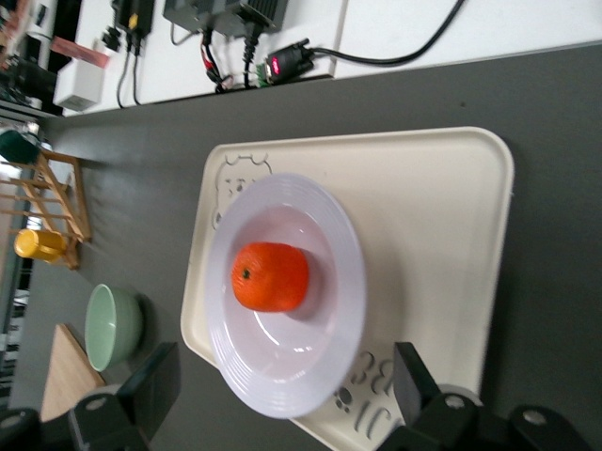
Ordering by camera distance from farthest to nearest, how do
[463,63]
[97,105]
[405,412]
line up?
[97,105], [463,63], [405,412]

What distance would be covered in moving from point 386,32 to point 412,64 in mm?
49

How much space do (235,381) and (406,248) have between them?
0.221 metres

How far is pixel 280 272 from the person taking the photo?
317 mm

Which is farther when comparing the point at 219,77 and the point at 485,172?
the point at 219,77

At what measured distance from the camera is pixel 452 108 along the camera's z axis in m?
0.277

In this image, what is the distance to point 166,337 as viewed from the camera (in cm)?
53.7

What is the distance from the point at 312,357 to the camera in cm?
33.5

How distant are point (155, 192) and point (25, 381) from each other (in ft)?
3.131

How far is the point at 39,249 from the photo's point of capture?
82.3cm

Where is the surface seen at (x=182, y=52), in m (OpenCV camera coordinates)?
(-0.214, -0.306, 0.633)

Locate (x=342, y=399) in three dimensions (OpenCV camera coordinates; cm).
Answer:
(3.3, 14.9, 31.1)

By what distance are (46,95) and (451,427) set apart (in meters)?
1.303

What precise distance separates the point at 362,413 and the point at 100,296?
1.657 ft

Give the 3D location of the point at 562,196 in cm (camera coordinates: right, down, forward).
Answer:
(16.0, -1.8, 22.3)

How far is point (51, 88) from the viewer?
104.0 cm

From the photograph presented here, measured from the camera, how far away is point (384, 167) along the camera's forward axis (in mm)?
308

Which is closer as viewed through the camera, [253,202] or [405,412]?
[405,412]

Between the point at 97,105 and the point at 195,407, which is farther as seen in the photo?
the point at 97,105

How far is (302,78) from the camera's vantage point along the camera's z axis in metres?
0.406

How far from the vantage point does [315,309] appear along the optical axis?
346 mm

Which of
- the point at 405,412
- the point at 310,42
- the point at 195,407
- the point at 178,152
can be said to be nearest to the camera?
the point at 405,412

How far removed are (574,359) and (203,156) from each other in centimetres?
47.1
